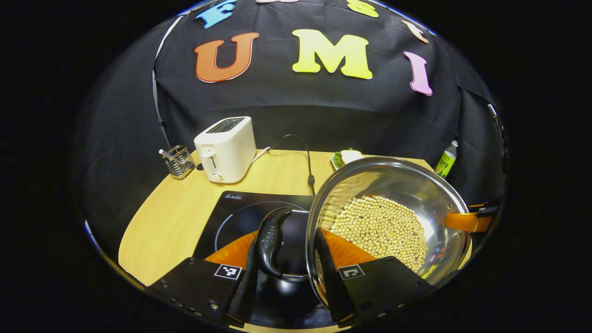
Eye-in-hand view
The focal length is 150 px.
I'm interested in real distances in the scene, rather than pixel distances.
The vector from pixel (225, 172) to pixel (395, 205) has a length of 39.8 centimetres.
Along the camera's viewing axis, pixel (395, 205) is 21.2 centimetres out.
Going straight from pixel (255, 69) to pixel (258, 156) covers 39.6 centimetres.
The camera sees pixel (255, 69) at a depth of 43.9 centimetres.
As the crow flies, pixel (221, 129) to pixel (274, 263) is 38.4 centimetres.
